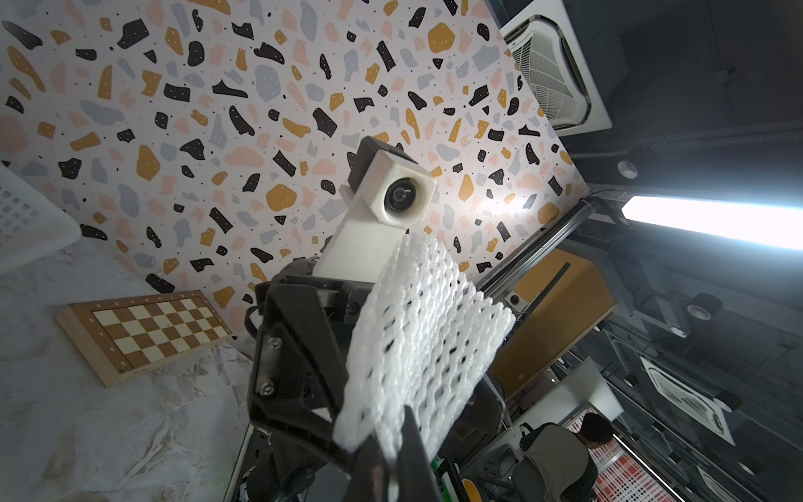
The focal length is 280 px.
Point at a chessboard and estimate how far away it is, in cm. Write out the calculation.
Location: (147, 330)
Edge pixels: (131, 297), (159, 366)
Apparent size = √((159 − 131)² + (366 − 297)²) = 74 px
Actual size ≈ 12.7 cm
Depth = focal length × actual size / apparent size = 280 × 12.7 / 74 = 48.1 cm
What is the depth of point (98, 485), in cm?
31.8
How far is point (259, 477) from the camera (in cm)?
43.0
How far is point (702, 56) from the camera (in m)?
1.681
